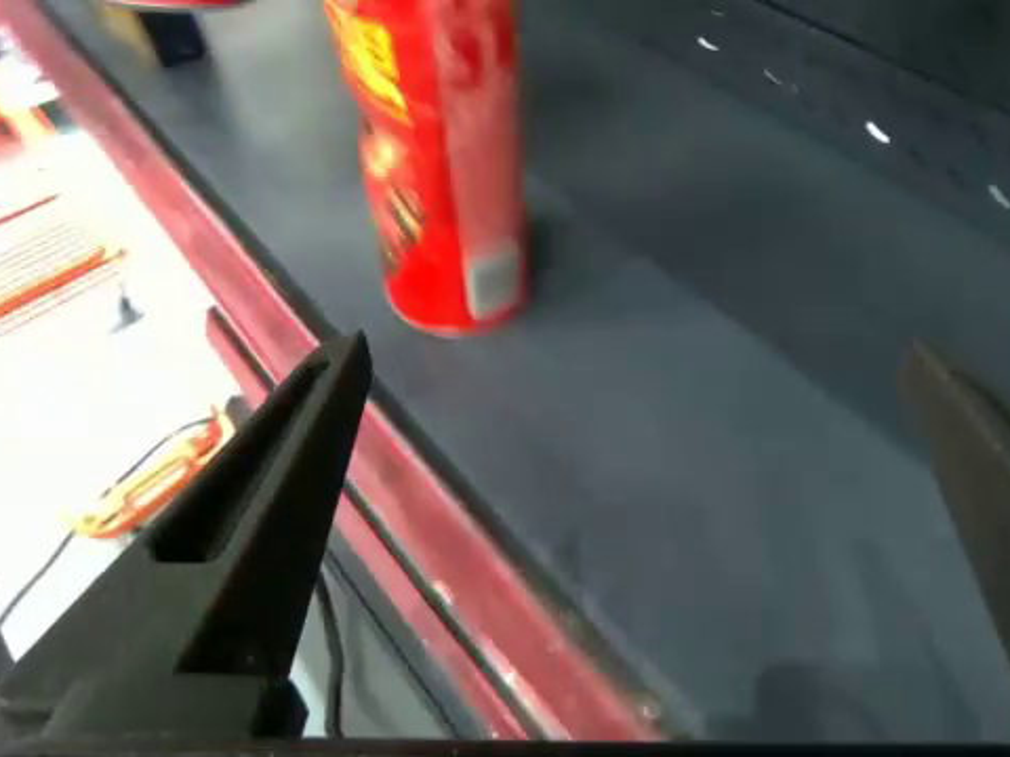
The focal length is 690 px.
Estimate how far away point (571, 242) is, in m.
0.359
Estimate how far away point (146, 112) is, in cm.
40.6
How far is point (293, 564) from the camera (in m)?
0.090
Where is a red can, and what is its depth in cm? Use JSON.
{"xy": [428, 49], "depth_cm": 21.3}
